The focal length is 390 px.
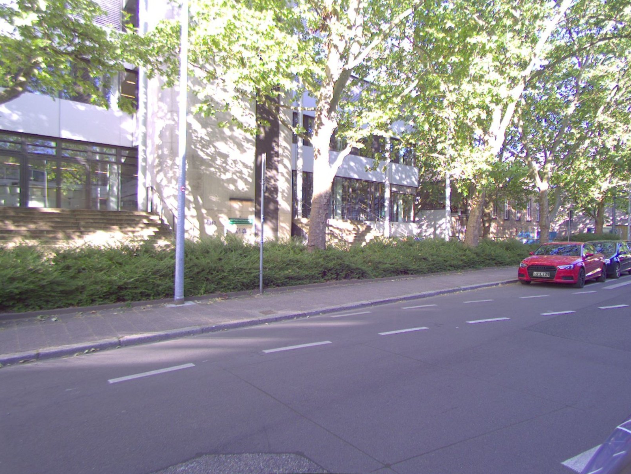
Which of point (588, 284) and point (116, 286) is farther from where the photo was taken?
point (588, 284)

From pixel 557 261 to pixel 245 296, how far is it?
382 inches

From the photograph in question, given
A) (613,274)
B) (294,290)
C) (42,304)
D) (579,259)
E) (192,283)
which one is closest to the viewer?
(42,304)

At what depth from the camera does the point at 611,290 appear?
36.1ft

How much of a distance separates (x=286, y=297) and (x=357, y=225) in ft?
48.2

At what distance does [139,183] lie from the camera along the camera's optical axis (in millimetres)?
16151

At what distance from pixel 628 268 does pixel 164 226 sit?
19154 mm

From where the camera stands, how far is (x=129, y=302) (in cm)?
754

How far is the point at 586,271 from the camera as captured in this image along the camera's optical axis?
12.2 m

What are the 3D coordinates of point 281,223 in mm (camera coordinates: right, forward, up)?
(-1713, 19540, 638)

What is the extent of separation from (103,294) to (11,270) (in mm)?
1498

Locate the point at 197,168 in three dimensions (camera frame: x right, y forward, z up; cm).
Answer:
(-503, 1670, 280)

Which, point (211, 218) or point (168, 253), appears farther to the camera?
point (211, 218)

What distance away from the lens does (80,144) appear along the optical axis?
21833 mm

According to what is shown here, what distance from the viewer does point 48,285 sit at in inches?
271

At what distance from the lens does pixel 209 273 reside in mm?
9015

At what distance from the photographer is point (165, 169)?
16.5 m

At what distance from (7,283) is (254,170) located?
12.7 m

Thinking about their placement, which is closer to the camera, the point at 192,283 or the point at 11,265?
the point at 11,265

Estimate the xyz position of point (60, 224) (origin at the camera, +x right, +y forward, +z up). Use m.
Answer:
(-8.56, 13.14, 0.39)

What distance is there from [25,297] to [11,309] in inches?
13.5

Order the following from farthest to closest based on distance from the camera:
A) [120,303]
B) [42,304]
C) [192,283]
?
[192,283], [120,303], [42,304]

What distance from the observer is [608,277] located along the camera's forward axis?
1486 cm
